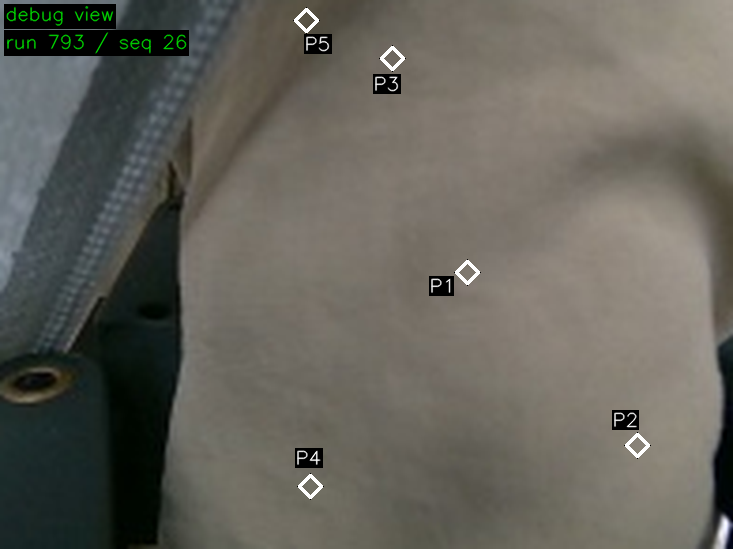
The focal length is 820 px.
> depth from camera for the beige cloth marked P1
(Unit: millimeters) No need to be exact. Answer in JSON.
{"result_mm": 64}
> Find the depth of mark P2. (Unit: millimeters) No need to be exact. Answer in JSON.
{"result_mm": 64}
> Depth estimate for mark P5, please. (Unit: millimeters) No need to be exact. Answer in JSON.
{"result_mm": 68}
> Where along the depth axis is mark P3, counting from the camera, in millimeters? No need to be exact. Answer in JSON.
{"result_mm": 67}
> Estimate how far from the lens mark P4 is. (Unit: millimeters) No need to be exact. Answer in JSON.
{"result_mm": 66}
